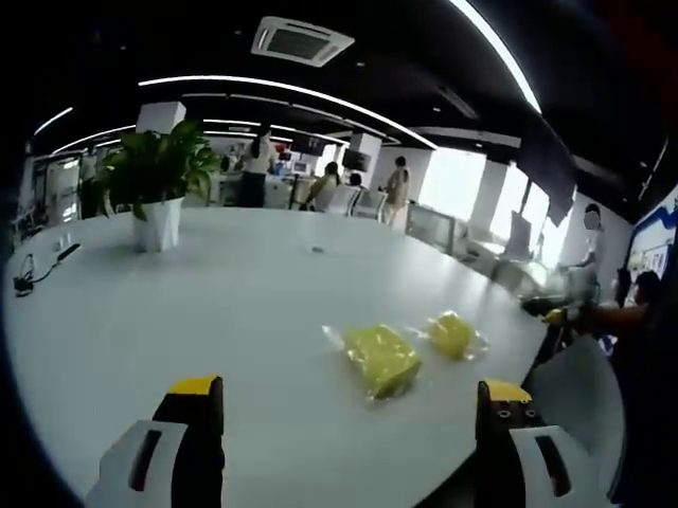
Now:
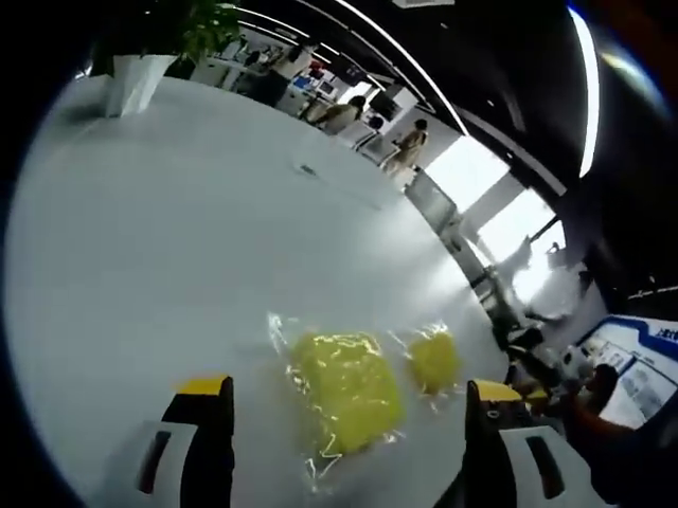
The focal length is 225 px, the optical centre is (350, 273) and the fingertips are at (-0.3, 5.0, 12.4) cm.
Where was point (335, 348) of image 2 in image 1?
[367, 332]
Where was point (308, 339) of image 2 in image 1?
[351, 331]
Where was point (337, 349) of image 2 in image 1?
[369, 333]
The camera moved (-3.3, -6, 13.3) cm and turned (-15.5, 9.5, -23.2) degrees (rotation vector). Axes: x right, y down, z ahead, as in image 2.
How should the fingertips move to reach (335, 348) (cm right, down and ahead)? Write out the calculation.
In image 1: (367, 332)
Lens distortion: small
With the camera's turn undone = (367, 332) rotated by (15.5, -9.5, 23.2) degrees = (318, 266)
Disparity in y = 266 - 348 = -82 px
Pixels from centre = 266 - 273 = -7 px
Depth = (focal length · move down - pixels from centre · move ahead) / disparity = (225 · (-6) - (-7) · 13.3) / (-82) = (-1350 - (-93.1)) / (-82) = -1256.9 / (-82) = 15.3 cm
Right of the camera ≈ -1.1 cm
Down from the camera ≈ 5.3 cm
Offset = (right, down, depth) - fingertips = (-1.1, 5.3, 15.3) - (-0.3, 5.0, 12.4) = (-0.8, 0.3, 2.9) cm
Is that point where the fingertips would close? no
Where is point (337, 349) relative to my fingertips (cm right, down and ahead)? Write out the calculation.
In image 1: (369, 333)
Lens distortion: small
With the camera's turn undone = (369, 333) rotated by (15.5, -9.5, 23.2) degrees = (320, 268)
Disparity in y = 268 - 349 = -81 px
Pixels from centre = 268 - 273 = -5 px
Depth = (focal length · move down - pixels from centre · move ahead) / disparity = (225 · (-6) - (-5) · 13.3) / (-81) = (-1350 - (-66.5)) / (-81) = -1283.5 / (-81) = 15.8 cm
Right of the camera ≈ -1.0 cm
Down from the camera ≈ 5.6 cm
Offset = (right, down, depth) - fingertips = (-1.0, 5.6, 15.8) - (-0.3, 5.0, 12.4) = (-0.7, 0.6, 3.4) cm
Is that point where the fingertips would close? no
